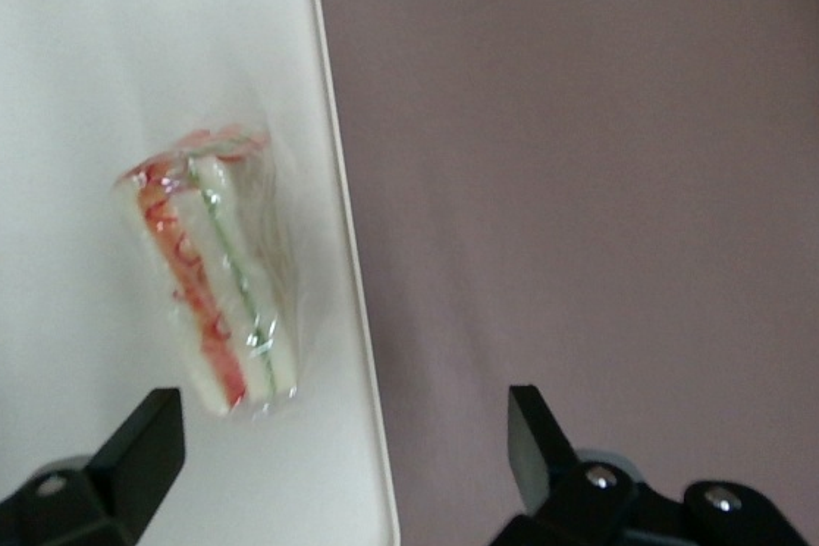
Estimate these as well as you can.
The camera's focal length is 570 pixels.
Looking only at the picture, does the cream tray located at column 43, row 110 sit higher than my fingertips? Yes.
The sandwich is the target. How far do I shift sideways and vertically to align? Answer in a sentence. The in-plane displacement between the gripper axis and the sandwich amounts to 64 mm left and 6 mm up.
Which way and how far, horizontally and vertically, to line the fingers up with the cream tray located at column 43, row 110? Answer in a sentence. Relative to where the gripper currently aims, the cream tray lies 186 mm left and 82 mm up.
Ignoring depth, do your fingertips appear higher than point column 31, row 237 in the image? No.
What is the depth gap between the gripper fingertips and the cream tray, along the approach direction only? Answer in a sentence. Measured along the approach axis, the fingertips are short of the cream tray by 174 mm.
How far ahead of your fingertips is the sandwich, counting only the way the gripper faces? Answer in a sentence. In the pointing direction, the distance still to close between the jaws and the sandwich is 82 mm.
